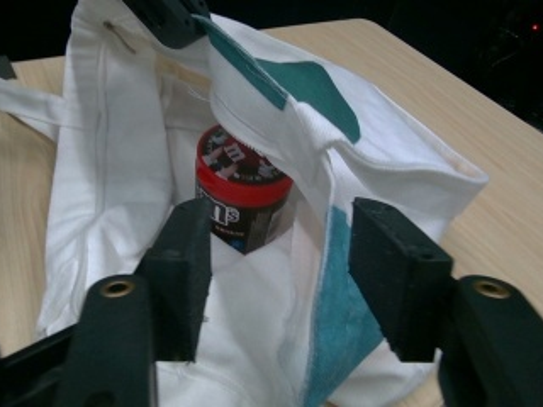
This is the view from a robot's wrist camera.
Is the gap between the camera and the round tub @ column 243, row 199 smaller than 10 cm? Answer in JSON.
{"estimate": false}
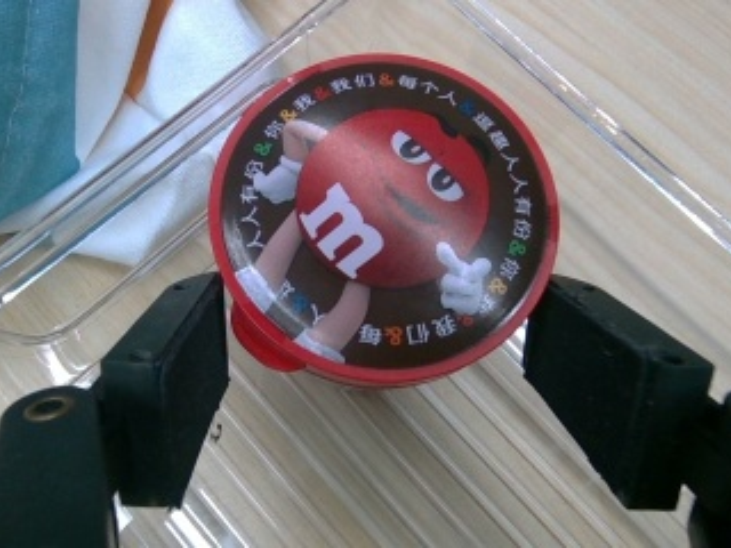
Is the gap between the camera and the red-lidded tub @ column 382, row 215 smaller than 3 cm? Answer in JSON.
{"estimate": false}
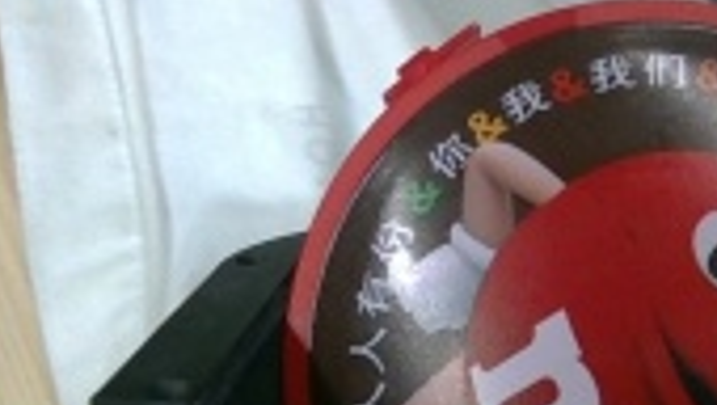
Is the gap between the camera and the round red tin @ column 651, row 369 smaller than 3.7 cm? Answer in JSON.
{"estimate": false}
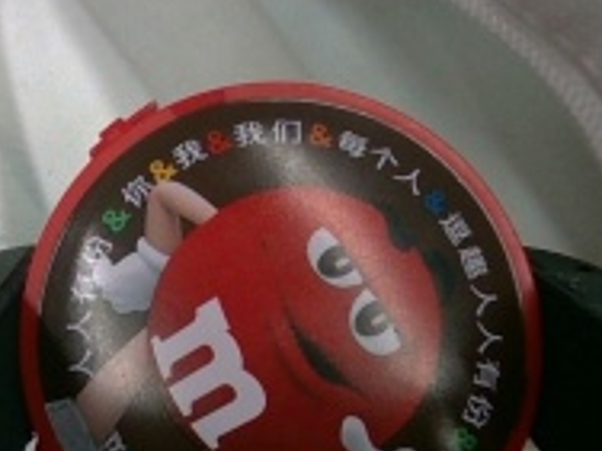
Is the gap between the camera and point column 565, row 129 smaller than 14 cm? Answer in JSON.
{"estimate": false}
